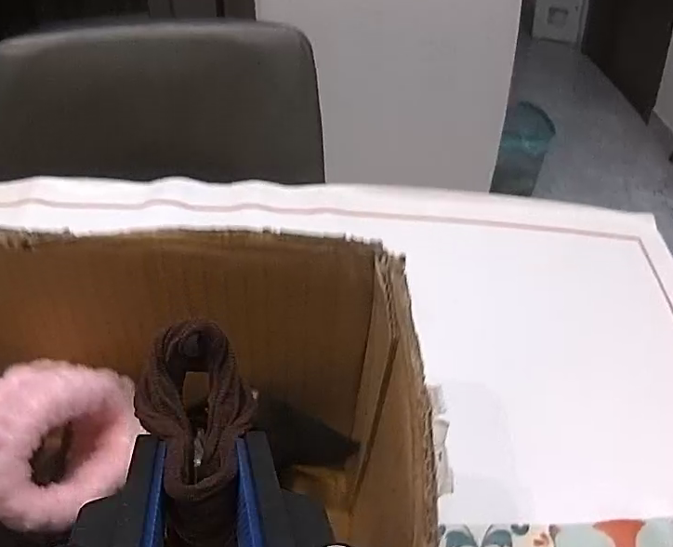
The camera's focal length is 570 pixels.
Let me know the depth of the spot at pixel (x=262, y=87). 52.6 cm.
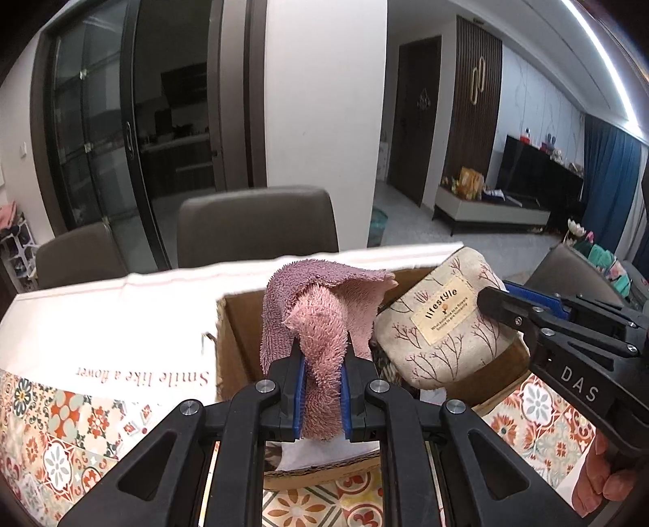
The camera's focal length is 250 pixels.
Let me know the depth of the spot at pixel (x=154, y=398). 25.2 cm.
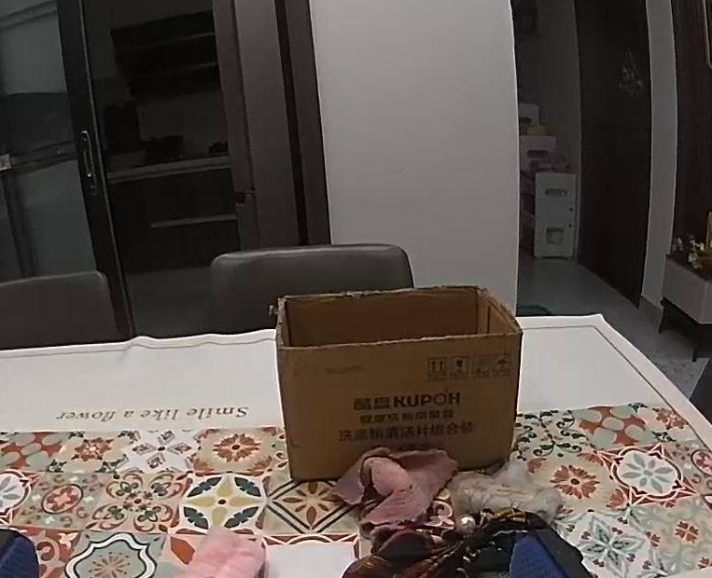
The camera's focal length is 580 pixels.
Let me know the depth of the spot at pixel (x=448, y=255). 180.2 cm.
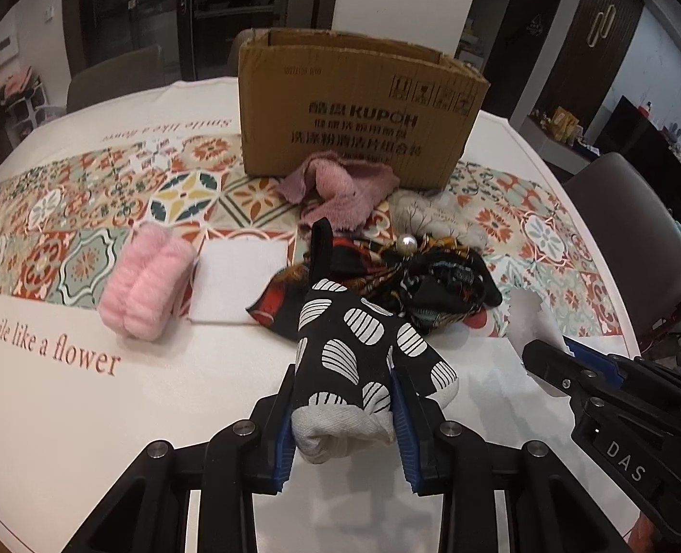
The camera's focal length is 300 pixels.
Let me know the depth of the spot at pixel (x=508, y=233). 32.2 cm.
